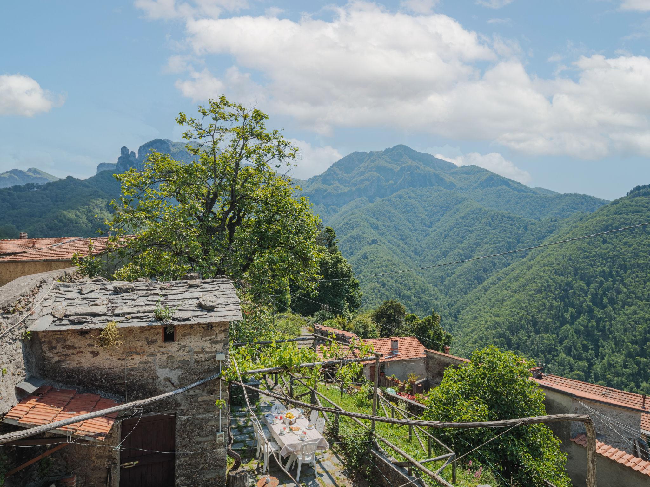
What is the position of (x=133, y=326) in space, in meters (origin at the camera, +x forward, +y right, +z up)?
(6.33, -3.21, -1.39)

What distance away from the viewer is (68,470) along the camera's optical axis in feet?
20.3

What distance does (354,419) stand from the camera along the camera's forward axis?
33.5 ft

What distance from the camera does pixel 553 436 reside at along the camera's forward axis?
10906 mm

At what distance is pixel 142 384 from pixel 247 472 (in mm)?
2717

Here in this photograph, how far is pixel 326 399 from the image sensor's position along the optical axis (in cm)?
871

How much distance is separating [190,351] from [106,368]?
54.9 inches

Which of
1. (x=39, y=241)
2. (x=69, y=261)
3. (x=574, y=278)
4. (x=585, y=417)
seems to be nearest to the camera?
(x=585, y=417)

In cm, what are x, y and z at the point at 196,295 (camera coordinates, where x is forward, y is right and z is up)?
(753, -255, -103)

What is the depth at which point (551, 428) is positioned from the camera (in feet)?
44.9

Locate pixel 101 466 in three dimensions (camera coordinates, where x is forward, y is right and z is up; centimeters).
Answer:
(645, -381, -381)

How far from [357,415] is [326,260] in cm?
3176

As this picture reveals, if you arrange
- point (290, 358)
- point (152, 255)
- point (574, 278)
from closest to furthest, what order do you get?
point (290, 358) < point (152, 255) < point (574, 278)

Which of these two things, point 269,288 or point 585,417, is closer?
point 585,417

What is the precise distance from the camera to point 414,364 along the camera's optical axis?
20422 millimetres

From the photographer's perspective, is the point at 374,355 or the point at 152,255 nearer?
the point at 374,355

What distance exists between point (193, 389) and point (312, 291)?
8.34m

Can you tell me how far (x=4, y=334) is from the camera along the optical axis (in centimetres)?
541

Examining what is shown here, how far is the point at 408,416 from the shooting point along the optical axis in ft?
38.8

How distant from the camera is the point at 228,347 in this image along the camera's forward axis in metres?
7.37

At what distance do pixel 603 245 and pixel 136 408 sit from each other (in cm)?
7798

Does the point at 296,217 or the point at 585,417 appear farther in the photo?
the point at 296,217

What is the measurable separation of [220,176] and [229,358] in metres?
9.42
